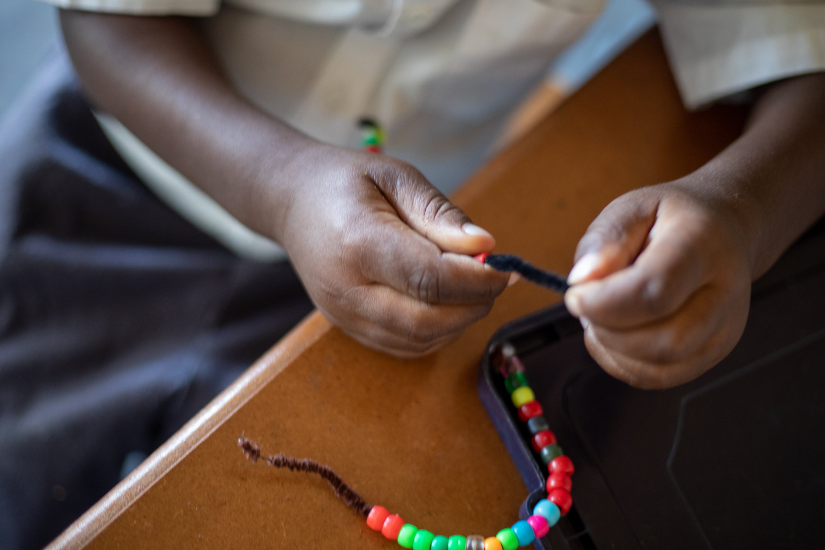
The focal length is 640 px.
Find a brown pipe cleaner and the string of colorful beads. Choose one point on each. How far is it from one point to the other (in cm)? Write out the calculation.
Brown pipe cleaner: at (310, 468), depth: about 24.4 cm
String of colorful beads: at (539, 431), depth: about 25.4 cm
Difference across the image: about 9.0 cm
Depth difference = 25.4 - 24.4 = 1.0 cm
Distance = sqrt(difference across the image^2 + depth difference^2) = sqrt(9.0^2 + 1.0^2) = 9.1 cm
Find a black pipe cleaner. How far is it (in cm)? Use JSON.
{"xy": [526, 271], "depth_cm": 22.3}
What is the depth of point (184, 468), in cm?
23.9
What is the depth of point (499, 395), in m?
0.26
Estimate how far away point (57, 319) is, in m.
0.34
